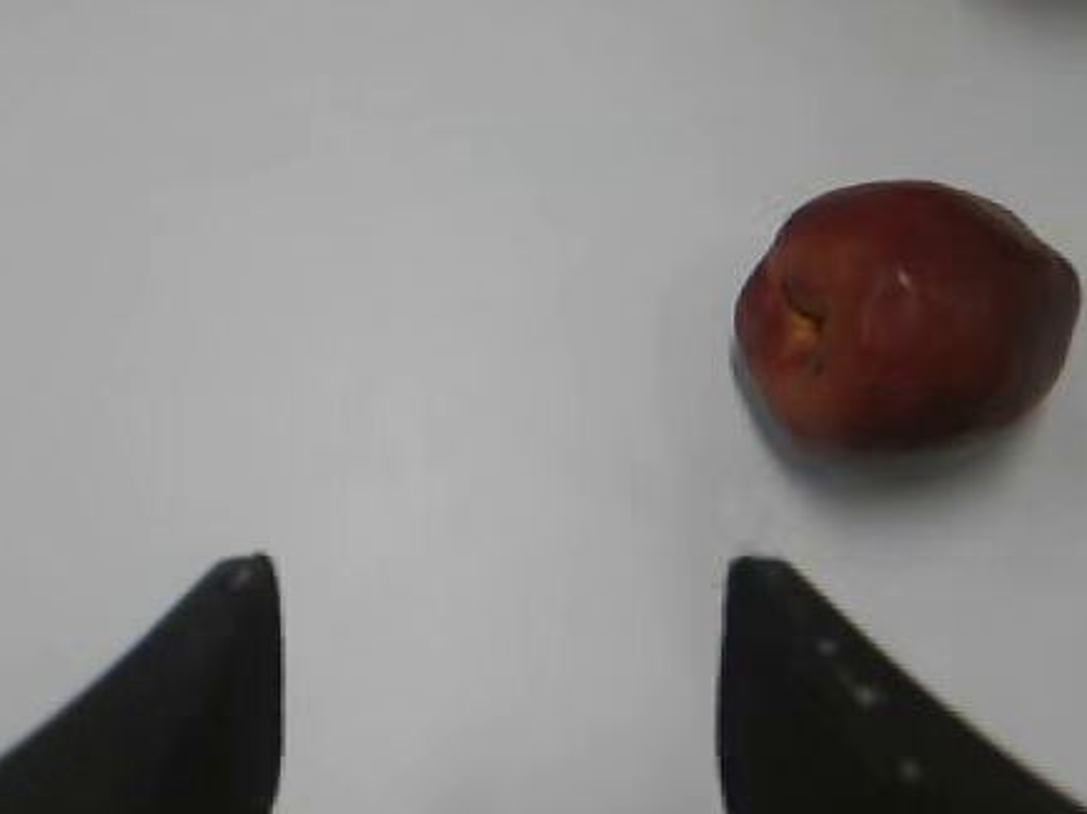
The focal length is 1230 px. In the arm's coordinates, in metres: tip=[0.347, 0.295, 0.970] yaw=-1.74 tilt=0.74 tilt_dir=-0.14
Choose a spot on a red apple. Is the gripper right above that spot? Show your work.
Red apple: pixel (910, 314)
Spot straight below the gripper: (506, 751)
Gap right in the image ~ 0.096 m
Gap up in the image ~ 0.097 m
Image right, in the arm's axes = (cos(yaw), sin(yaw)) = (cos(-1.74), sin(-1.74)) = (-0.168, -0.986)
Image up, in the arm's axes = (-sin(yaw), cos(yaw)) = (0.986, -0.168)
Move = gap right * image right + gap up * image up = 0.096 * (-0.168, -0.986) + 0.097 * (0.986, -0.168) = (0.080, -0.111) m
New position = tip + move = (0.347, 0.295) + (0.080, -0.111) = (0.427, 0.184) m
Length of the move = sqrt(0.080**2 + (-0.111)**2) = 0.137 m
Lined up (within 0.02 m)? 0.137 >= 0.02, so no
